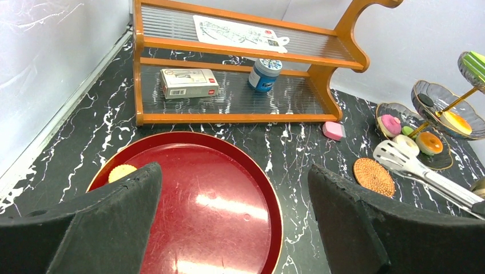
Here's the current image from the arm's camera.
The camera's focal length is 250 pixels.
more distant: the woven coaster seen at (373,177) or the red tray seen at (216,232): The woven coaster
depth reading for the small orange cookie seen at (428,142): 683 mm
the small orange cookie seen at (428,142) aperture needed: 70 mm
